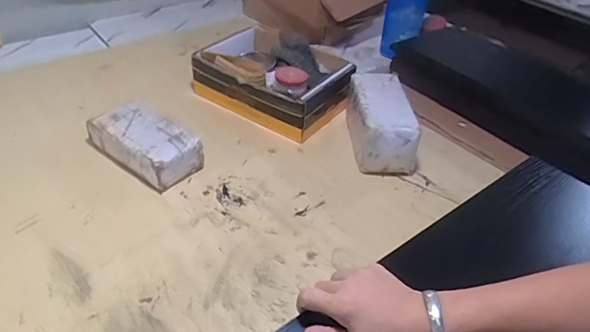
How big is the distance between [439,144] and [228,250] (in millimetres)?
548

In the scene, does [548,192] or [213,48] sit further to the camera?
[213,48]

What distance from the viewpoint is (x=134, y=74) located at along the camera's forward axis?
3.871ft

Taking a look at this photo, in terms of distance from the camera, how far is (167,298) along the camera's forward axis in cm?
63.4

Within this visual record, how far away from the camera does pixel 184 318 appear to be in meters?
0.611

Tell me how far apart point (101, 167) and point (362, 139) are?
1.628 feet

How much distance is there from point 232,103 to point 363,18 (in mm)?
712

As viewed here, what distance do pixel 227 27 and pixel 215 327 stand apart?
105.9cm

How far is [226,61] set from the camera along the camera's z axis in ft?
3.330

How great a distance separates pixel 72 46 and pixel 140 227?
90.4cm

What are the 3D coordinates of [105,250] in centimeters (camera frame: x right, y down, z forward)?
(-29.1, 12.9, 69.7)

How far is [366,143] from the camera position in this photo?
33.44 inches

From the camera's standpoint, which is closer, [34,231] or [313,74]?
[34,231]

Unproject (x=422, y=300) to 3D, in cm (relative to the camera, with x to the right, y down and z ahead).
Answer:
(12.2, 12.9, 43.5)

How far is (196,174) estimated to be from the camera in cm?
85.8

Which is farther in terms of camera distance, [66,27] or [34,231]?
[66,27]

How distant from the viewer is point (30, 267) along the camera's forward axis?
0.663m

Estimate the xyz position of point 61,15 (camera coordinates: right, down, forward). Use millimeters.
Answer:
(-704, -452, 1367)

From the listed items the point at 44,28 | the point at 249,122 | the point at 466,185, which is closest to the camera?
the point at 466,185

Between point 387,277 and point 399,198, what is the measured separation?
15.40 inches

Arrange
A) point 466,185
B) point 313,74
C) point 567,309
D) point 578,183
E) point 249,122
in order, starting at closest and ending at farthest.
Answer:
point 567,309, point 578,183, point 466,185, point 249,122, point 313,74

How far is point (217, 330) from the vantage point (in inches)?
23.62

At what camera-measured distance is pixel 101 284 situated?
64.6 centimetres
